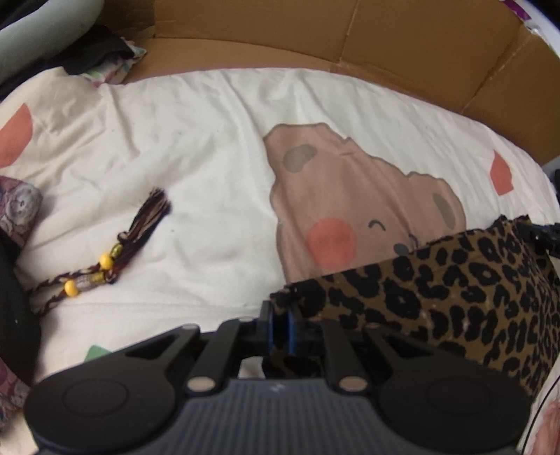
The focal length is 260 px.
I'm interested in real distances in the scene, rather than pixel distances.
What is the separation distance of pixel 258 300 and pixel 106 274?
0.106m

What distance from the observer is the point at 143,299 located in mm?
152

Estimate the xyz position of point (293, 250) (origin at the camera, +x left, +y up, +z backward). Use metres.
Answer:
(-0.010, -0.003, -0.173)

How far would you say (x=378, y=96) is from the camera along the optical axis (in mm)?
248

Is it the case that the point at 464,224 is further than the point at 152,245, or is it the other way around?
the point at 464,224

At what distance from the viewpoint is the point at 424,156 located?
0.736ft

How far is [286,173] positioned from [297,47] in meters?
0.231

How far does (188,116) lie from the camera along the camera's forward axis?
0.199 meters

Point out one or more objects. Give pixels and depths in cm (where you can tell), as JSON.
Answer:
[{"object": "cream bear-print duvet", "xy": [210, 146], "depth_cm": 19.1}, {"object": "brown-and-black leopard-print cloth", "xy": [455, 291]}]

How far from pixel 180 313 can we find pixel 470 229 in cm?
26.4

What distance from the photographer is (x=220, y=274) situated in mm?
164

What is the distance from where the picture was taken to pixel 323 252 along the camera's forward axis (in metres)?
0.175

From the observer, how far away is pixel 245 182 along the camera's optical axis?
0.604 feet

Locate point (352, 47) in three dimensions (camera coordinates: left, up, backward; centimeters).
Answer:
(-9.9, 26.8, -26.4)

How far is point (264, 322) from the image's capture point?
0.341ft

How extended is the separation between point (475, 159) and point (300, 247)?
0.265m

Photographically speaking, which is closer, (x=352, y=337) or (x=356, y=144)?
(x=352, y=337)

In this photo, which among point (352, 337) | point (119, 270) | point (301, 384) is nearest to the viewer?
point (301, 384)
